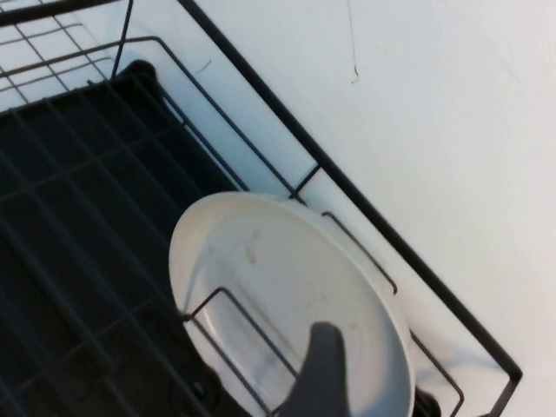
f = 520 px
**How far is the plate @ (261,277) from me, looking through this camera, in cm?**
The plate @ (261,277) appears at a camera distance of 37.7 cm.

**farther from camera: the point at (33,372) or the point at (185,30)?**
Of the two, the point at (33,372) and the point at (185,30), the farther is the point at (185,30).

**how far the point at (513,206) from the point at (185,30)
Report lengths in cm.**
The distance of the point at (513,206) from the point at (185,30) is about 33.6 cm.

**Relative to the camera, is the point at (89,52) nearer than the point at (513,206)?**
No.

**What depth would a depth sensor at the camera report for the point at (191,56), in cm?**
The scene depth at the point at (191,56) is 51.4 cm.

